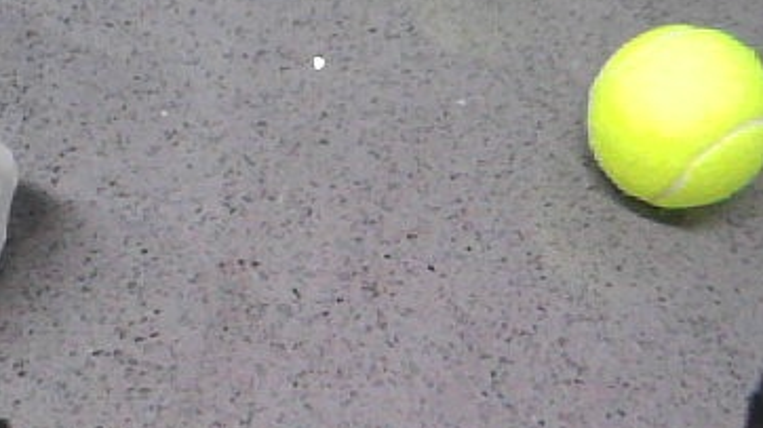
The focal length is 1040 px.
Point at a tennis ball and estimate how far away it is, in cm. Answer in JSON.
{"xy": [683, 104], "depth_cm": 35.9}
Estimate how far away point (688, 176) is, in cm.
36.5
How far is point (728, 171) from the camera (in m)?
0.366
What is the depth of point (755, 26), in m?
0.477
